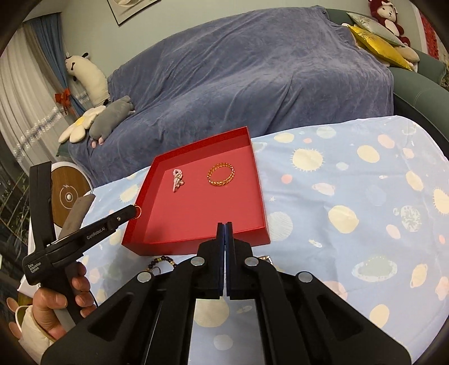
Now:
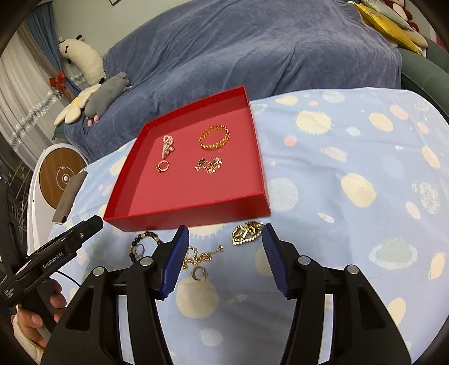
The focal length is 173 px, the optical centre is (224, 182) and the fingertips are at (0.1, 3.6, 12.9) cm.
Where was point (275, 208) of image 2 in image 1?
[274, 237]
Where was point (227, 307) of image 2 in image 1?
[236, 316]
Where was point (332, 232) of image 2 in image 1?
[321, 255]
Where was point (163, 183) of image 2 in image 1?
[175, 214]
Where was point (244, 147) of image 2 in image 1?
[247, 185]
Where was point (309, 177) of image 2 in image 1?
[302, 210]
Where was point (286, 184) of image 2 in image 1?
[283, 217]
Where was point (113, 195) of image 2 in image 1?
[130, 223]
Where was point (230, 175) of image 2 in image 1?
[236, 209]
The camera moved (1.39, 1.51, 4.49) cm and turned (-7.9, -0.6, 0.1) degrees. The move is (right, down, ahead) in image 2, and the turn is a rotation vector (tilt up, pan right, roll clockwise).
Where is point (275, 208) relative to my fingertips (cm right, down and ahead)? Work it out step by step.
Match in image 1: (274, 237)
Lens distortion: small
With the camera's turn undone = (274, 237) rotated by (7.9, 0.6, -0.1) degrees = (274, 212)
Shift in y = 212 − 208 = 4 px, too small to triangulate
Depth by eye ≈ 19.3 cm
Right of the camera = (x − centre x) × depth ÷ focal length = (275 − 224) × 19.3 ÷ 173 = 5.7 cm
Down from the camera = (y − centre y) × depth ÷ focal length = (208 − 182) × 19.3 ÷ 173 = 2.9 cm
Offset = (right, down, depth) − fingertips = (5.7, 2.9, 19.3) − (0.1, 3.6, 12.9) = (5.6, -0.7, 6.4) cm
Would closing now pinch that exact spot? no
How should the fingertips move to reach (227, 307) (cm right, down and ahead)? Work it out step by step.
Match in image 1: (236, 316)
Lens distortion: too large to triangulate
Depth by eye ≈ 14.3 cm
Right of the camera ≈ 0.3 cm
Down from the camera ≈ 12.7 cm
Offset = (right, down, depth) − fingertips = (0.3, 12.7, 14.3) − (0.1, 3.6, 12.9) = (0.2, 9.1, 1.4) cm
Would closing now pinch that exact spot? no
